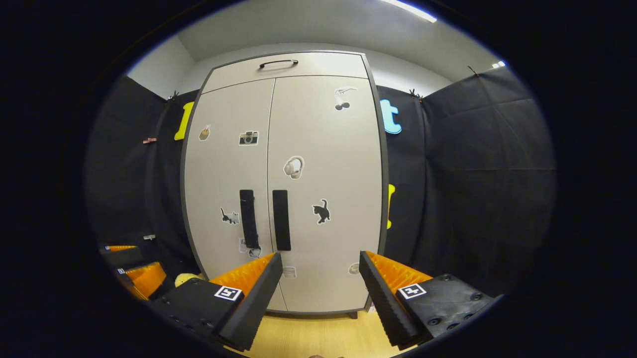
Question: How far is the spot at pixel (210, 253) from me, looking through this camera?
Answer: Approximately 35.3 cm.

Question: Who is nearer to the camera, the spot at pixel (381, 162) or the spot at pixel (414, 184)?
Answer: It looks like the spot at pixel (381, 162) is nearer.

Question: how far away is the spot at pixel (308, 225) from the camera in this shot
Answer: Around 34.2 cm.

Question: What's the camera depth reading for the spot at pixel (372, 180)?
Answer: I'd say 34.0 cm.

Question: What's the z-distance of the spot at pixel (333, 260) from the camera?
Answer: I'd estimate 34.6 cm.

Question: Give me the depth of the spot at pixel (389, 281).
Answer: 8.8 cm from the camera.

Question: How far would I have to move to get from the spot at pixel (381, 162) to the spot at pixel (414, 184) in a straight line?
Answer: ~77.8 cm

